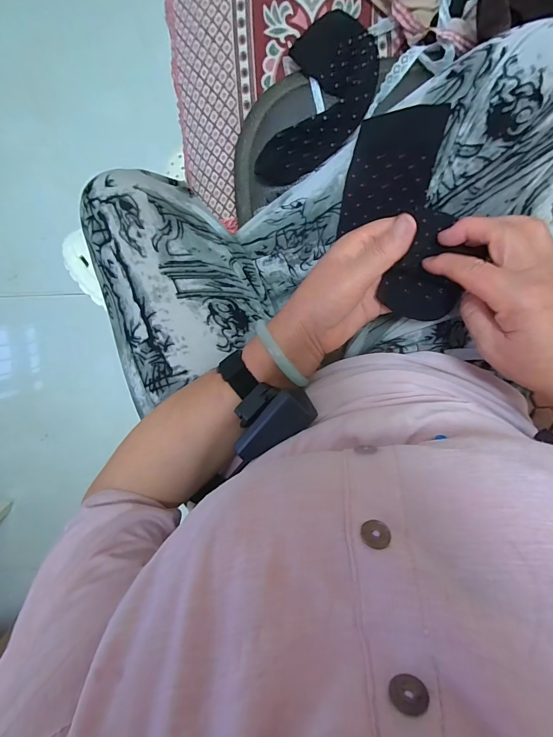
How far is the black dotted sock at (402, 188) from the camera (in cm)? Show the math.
Edges: (406, 108), (418, 321)
True size ~ 18.7 cm
Size in the image = sqrt((418 - 406)**2 + (321 - 108)**2) = 213 px
Focal length ~ 360 px
Distance from the camera = focal length * true size / size in the image = 360 * 18.7 / 213 = 31.6 cm
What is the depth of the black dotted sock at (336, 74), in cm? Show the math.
Edges: (342, 10), (289, 185)
True size ~ 19.5 cm
Size in the image = sqrt((342 - 289)**2 + (185 - 10)**2) = 183 px
Distance from the camera = focal length * true size / size in the image = 360 * 19.5 / 183 = 38.4 cm
